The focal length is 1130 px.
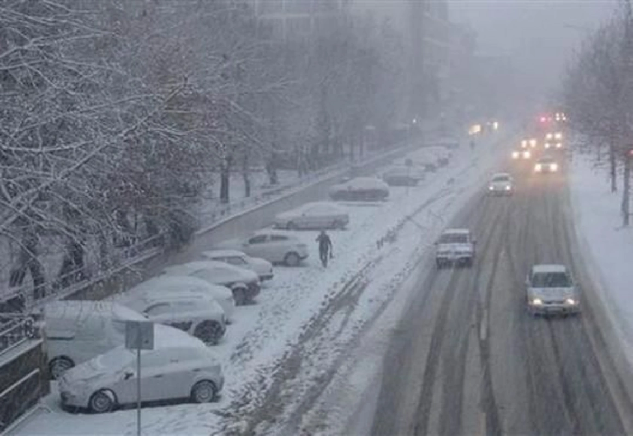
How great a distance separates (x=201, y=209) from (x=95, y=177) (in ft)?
76.1

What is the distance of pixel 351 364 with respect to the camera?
21297 mm

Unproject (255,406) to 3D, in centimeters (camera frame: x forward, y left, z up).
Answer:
(1842, 99, -308)

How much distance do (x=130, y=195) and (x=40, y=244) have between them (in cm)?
331

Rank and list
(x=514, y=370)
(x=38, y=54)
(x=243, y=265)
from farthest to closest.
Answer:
(x=243, y=265) → (x=514, y=370) → (x=38, y=54)

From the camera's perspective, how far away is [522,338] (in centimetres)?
2317

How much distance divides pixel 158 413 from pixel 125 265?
255 cm

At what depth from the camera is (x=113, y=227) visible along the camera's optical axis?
16547 millimetres

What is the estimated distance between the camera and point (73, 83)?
16922mm

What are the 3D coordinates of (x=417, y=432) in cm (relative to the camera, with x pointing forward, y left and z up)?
(1666, -149, -317)

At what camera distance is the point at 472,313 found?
85.5 feet

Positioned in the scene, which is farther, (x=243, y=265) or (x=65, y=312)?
(x=243, y=265)

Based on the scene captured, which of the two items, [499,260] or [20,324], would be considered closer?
[20,324]

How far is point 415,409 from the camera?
17891 millimetres

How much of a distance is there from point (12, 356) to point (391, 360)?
7.30 m

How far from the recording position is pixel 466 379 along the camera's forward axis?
19.7 m

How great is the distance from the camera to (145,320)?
1595 centimetres

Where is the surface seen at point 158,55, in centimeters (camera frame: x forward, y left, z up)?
(2391, 336, 345)

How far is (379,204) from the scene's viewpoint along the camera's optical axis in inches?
2121

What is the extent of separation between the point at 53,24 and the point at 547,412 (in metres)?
9.66

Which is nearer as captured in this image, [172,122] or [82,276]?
[172,122]

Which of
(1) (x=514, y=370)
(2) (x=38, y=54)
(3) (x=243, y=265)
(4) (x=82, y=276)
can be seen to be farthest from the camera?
(3) (x=243, y=265)

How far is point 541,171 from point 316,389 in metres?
54.3
